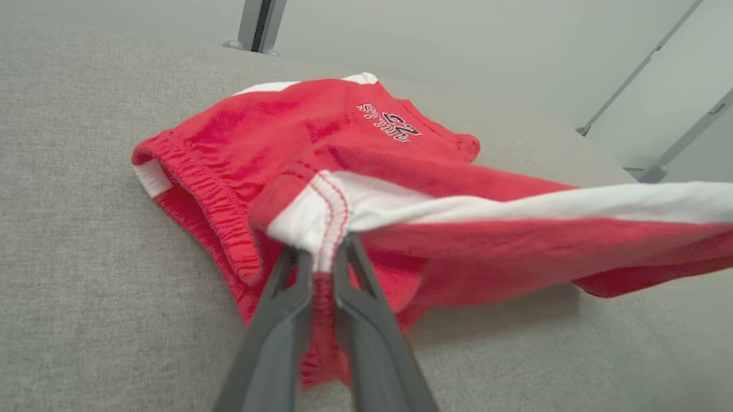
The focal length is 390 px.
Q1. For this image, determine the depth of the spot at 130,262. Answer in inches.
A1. Depth: 6.8 inches.

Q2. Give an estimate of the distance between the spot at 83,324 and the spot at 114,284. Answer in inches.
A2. Close to 0.8 inches.

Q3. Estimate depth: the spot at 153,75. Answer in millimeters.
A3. About 289 millimeters.

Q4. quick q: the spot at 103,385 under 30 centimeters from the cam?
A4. yep

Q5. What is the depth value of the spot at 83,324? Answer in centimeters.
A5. Its depth is about 14.7 centimeters.

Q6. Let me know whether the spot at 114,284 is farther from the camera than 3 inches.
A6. yep

